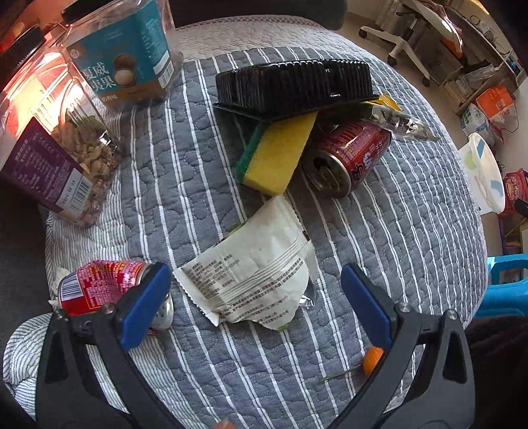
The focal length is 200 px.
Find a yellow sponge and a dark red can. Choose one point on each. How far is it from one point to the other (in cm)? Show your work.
Yellow sponge: pixel (280, 152), depth ≈ 11.9 cm
Dark red can: pixel (346, 158), depth ≈ 13.7 cm
Difference in the image plane ≈ 5.3 cm
Depth difference = 13.7 − 11.9 = 1.8 cm
Straight-line distance = √(difference in the image plane² + depth difference²) = √(5.3² + 1.8²) = 5.6 cm
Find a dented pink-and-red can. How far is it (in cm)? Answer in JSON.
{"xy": [99, 287], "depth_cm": 10.6}
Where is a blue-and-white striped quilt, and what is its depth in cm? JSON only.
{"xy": [379, 238], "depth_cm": 17.2}
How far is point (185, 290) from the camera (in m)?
0.143
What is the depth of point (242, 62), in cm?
21.2
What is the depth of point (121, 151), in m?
0.169
